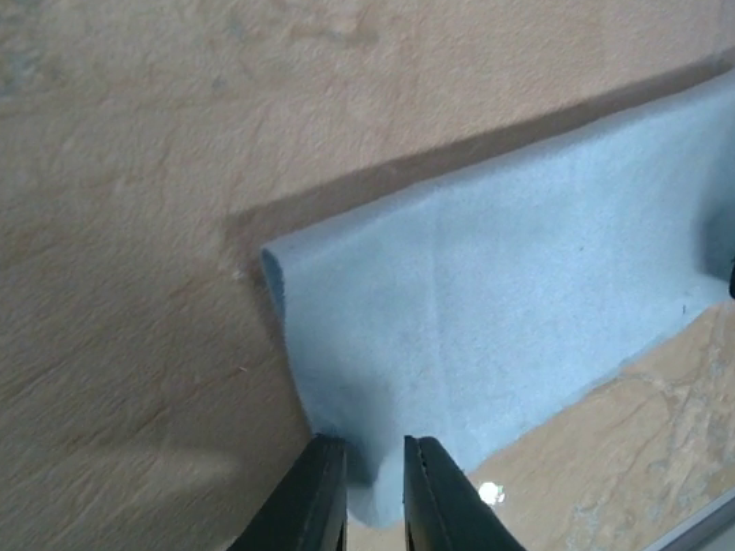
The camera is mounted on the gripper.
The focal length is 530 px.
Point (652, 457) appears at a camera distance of 15.9 cm.
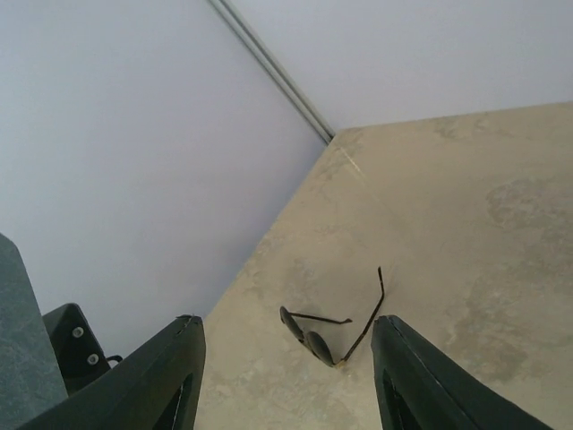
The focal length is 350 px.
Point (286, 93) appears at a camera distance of 84.9 cm.
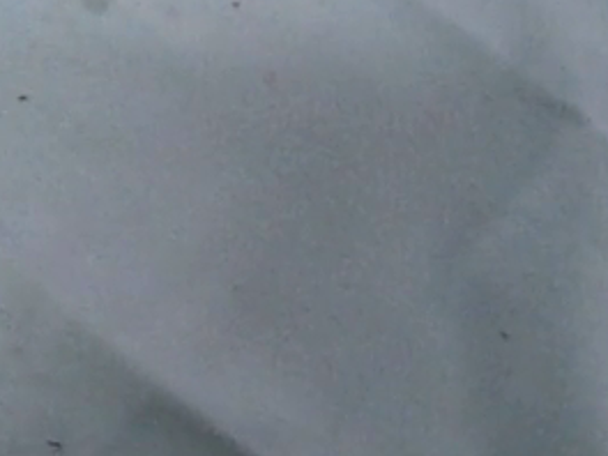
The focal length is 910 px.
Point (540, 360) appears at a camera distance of 10.2 cm.
